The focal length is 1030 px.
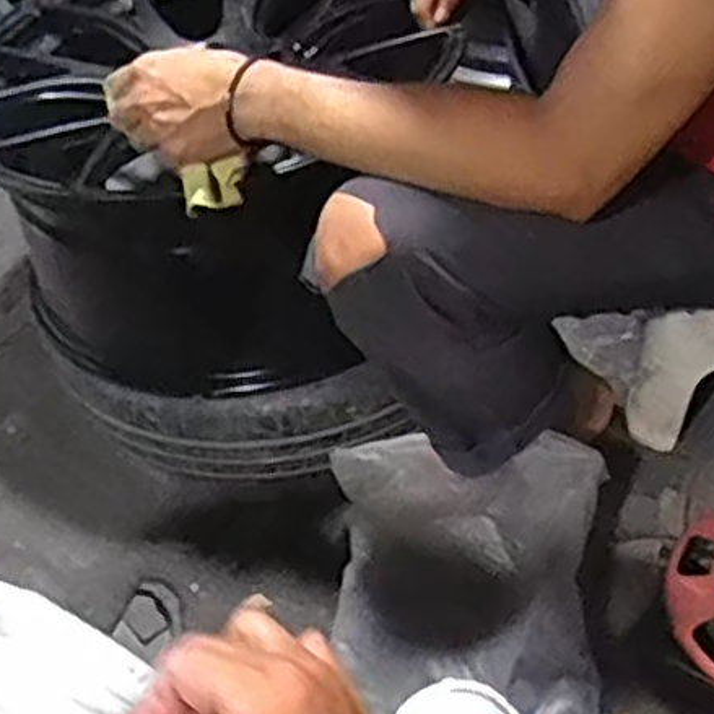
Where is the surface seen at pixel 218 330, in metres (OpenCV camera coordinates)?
(-0.130, -0.025, 0.991)

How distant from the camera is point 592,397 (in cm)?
104.0

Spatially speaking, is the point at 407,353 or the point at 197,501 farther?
the point at 197,501

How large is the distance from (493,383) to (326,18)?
47.4cm

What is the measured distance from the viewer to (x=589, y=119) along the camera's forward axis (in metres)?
0.63

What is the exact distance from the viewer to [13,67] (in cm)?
103.8

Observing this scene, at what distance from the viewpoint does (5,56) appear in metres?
1.05

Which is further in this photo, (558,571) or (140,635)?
(140,635)

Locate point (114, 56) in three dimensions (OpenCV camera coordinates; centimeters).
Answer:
(-25.9, -32.5, 112.2)

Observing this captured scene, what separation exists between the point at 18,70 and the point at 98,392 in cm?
32.8

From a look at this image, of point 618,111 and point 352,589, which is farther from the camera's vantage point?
point 352,589

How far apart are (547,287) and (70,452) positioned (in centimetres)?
62.8

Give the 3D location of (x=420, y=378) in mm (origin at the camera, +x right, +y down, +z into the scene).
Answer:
(50, 16, 798)

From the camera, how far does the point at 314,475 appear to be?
1.04 meters

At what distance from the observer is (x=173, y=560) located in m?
1.05

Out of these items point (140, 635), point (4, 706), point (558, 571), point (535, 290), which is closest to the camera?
point (4, 706)

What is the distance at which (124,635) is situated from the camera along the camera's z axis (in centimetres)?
100.0

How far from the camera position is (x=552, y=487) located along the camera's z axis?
0.90 meters

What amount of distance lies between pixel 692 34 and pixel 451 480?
473 mm

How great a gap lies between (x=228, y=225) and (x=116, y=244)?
102mm

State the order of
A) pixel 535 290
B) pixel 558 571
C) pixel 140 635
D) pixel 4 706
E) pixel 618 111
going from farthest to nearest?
pixel 140 635 > pixel 558 571 > pixel 535 290 > pixel 618 111 > pixel 4 706

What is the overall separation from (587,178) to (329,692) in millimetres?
394

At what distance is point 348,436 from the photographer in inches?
40.85
